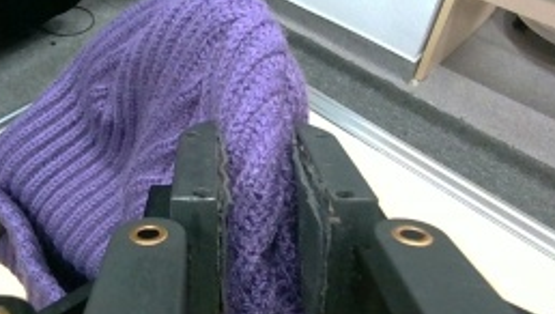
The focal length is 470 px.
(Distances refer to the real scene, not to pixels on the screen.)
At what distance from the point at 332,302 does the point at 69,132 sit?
13.1 centimetres

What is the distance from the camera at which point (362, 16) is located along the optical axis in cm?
151.8

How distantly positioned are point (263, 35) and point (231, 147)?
3.9cm

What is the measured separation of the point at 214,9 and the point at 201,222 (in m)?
0.076

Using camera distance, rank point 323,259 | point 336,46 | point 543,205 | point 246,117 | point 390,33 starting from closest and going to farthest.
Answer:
point 323,259 → point 246,117 → point 543,205 → point 390,33 → point 336,46

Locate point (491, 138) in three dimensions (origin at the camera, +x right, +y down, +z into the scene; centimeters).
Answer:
(58.8, -5.4, 138.8)

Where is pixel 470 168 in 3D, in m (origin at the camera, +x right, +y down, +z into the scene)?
(0.498, 0.028, 1.306)

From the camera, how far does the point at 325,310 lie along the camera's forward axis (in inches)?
3.29

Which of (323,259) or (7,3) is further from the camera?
(7,3)

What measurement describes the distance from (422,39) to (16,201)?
4.656 ft

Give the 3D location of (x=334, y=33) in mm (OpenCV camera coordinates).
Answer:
(189, -421, 1603)

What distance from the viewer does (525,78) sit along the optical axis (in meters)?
1.581

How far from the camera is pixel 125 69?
154 mm

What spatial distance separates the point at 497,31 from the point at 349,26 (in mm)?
568

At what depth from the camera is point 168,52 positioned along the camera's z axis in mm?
138

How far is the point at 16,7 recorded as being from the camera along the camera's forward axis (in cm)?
134.7

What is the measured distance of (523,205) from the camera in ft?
4.085

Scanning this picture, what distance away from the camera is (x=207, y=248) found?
0.078m

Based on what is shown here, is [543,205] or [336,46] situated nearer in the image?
[543,205]

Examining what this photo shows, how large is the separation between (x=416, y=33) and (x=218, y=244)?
147.5cm

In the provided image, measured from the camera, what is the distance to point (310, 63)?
155.1cm

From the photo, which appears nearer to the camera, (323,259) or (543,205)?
(323,259)

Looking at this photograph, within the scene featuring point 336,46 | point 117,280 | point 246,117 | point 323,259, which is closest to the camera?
point 117,280
